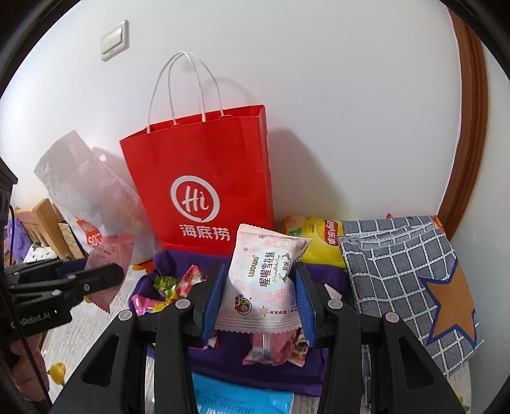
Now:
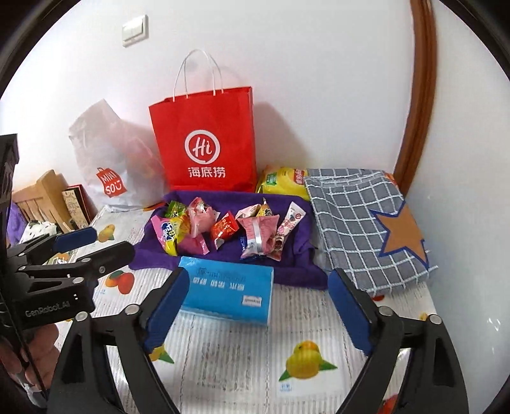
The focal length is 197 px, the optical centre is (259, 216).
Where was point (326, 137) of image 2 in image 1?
[366, 175]
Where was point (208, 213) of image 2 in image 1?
hidden
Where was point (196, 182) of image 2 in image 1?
[193, 243]
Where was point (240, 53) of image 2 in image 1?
[246, 58]
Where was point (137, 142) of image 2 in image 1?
[118, 185]
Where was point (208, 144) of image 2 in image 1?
[202, 196]
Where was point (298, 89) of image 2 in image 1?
[330, 109]
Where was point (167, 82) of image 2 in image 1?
[152, 103]
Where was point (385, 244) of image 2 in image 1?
[434, 325]
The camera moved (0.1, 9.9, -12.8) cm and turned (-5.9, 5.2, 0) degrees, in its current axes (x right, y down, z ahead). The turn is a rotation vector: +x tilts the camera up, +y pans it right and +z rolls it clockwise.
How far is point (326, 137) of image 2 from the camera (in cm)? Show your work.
Match in image 1: (366, 175)
Lens distortion: too large to triangulate
Depth ≈ 49.3 cm
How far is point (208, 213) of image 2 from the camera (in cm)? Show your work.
Match in image 1: hidden, so can't triangulate
Depth ≈ 40.0 cm
